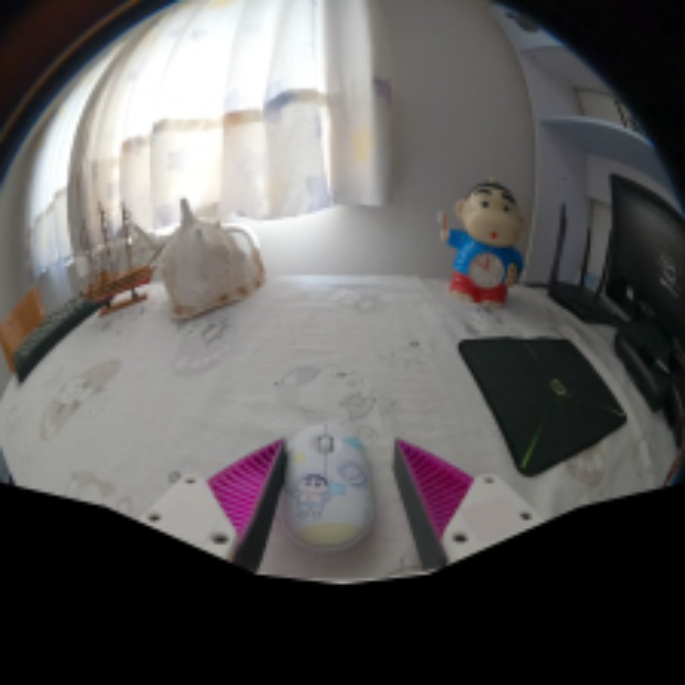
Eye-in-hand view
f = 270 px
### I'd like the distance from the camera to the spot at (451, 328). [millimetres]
362 mm

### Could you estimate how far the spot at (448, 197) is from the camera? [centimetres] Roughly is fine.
63 cm

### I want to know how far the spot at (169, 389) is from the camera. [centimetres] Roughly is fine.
25 cm

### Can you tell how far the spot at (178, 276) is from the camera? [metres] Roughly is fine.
0.36 m

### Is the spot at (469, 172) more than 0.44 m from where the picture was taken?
yep

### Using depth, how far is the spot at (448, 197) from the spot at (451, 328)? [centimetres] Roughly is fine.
50 cm

